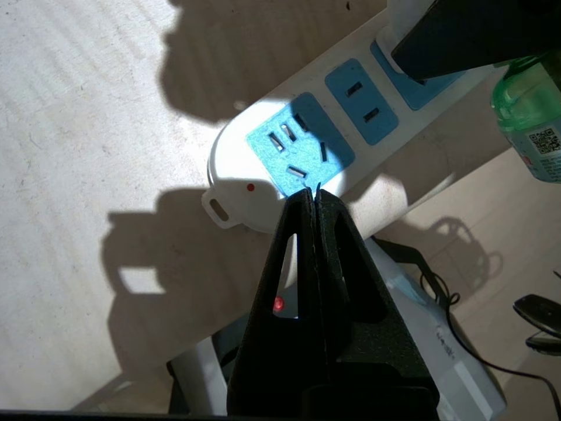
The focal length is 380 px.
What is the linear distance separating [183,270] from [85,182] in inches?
2.36

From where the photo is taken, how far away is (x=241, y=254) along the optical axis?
189 millimetres

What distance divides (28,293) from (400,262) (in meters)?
0.694

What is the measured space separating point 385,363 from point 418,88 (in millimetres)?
131

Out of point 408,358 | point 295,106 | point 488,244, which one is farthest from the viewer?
point 488,244

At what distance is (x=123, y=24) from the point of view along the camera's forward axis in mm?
177

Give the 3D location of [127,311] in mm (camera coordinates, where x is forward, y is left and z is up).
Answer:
(180, 72, -48)

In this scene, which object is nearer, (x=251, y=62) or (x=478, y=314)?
(x=251, y=62)

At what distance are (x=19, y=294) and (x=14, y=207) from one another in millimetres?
39

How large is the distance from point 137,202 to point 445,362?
2.341ft

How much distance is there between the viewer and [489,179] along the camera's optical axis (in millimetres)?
1004

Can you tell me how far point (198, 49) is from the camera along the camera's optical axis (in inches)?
7.21

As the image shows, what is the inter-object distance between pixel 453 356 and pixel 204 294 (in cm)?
68.5

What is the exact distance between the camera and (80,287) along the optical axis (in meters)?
0.175

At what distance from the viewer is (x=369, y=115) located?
0.163m

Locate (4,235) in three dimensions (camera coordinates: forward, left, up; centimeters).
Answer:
(16.7, 12.1, -1.1)

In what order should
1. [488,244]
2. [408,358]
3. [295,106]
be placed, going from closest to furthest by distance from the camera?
[408,358] < [295,106] < [488,244]

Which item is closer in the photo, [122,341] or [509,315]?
[122,341]

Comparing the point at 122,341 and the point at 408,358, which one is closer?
the point at 408,358

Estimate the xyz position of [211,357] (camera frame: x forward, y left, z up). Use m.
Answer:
(0.663, 0.120, -0.256)

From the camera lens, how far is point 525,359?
1084mm

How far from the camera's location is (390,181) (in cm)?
19.3

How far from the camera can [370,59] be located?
16.3cm
